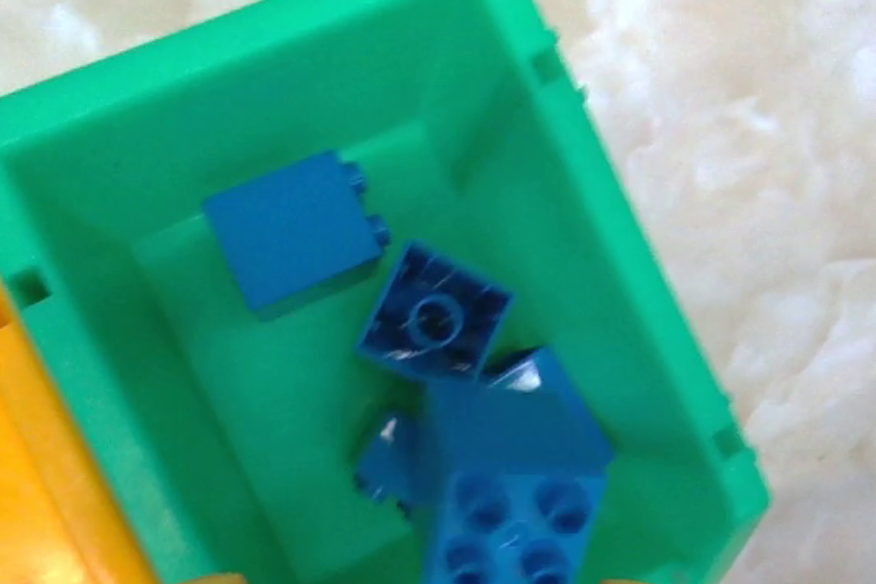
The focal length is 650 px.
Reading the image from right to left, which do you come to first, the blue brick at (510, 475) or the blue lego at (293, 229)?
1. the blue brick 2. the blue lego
1
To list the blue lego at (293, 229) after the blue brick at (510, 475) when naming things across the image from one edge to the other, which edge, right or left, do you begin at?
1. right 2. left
1
